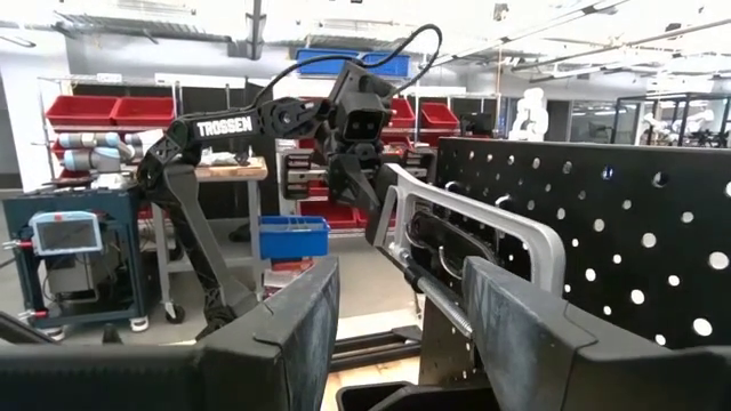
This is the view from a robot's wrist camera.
Tell me how much farther the gripper must advance to line up with the peg board at [633, 201].
(A) 7.6 centimetres (B) 34.5 centimetres (C) 12.6 centimetres (D) 20.9 centimetres

A

does the gripper need to shift left to line up with the peg board at [633, 201]
(A) Yes (B) No

B

